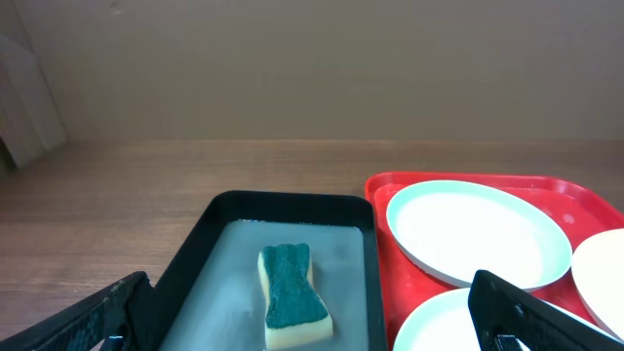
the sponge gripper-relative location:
left: 11 millimetres, down: 136 millimetres, forward: 99 millimetres
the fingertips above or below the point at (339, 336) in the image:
above
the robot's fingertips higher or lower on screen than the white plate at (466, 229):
lower
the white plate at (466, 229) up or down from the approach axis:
down
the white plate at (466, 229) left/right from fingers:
right: 183 millimetres
